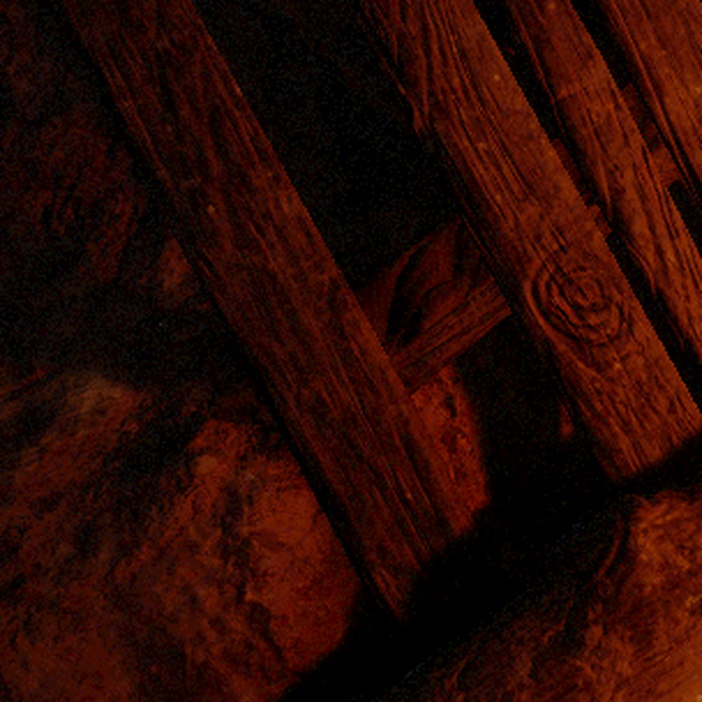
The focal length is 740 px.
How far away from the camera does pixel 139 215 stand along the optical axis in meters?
2.01

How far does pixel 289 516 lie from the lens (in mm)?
1461

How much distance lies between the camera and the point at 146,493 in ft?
4.76

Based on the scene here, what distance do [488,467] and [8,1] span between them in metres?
1.75

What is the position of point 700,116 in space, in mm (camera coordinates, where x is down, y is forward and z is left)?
(-528, 1552, -788)

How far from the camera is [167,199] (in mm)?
1489

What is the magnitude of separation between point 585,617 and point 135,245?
1.40m

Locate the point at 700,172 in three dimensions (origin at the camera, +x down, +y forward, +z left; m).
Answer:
(-0.40, 1.54, -0.78)

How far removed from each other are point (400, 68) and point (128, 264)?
0.85 m

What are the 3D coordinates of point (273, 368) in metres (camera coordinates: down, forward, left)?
(0.03, 1.46, 0.14)

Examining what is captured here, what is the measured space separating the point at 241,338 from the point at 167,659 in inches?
22.9

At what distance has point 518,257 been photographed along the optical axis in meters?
1.51

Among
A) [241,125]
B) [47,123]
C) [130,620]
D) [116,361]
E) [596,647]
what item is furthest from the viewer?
[47,123]

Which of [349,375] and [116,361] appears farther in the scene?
[116,361]

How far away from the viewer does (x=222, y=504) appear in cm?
145

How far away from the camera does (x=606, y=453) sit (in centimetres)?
149

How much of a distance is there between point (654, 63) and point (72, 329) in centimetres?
146

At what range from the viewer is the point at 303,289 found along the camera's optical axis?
147cm

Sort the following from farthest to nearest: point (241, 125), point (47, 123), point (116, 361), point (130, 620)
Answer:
point (47, 123), point (116, 361), point (241, 125), point (130, 620)

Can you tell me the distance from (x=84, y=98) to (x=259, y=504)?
1.26m

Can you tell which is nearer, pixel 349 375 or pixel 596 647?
pixel 596 647

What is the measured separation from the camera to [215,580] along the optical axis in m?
1.40
